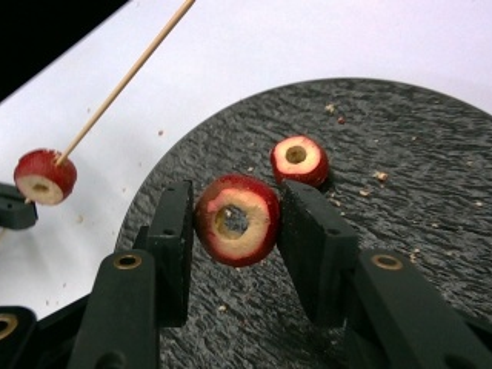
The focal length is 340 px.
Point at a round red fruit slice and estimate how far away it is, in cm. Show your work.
Position in the image: (237, 206)
Endpoints: (228, 265), (243, 176)
Apparent size = sqrt((243 - 228)**2 + (265 - 176)**2) = 90 px
Actual size ~ 2.3 cm
Depth = focal length * actual size / apparent size = 340 * 2.3 / 90 = 8.7 cm
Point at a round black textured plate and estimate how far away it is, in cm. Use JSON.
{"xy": [448, 212], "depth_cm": 14.8}
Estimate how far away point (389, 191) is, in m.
0.165
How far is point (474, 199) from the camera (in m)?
0.144
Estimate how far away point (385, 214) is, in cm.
16.0
